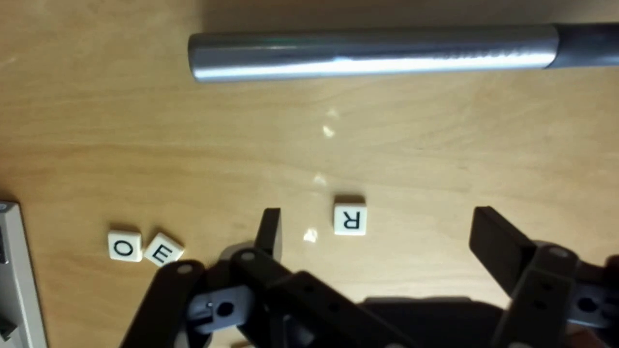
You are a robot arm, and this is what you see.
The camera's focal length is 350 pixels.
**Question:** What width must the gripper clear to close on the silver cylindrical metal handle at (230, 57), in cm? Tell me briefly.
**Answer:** In reality, the silver cylindrical metal handle at (230, 57) is 1.8 cm wide.

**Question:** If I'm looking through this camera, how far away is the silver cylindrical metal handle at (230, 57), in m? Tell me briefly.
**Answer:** From the lens, the silver cylindrical metal handle at (230, 57) is about 0.155 m away.

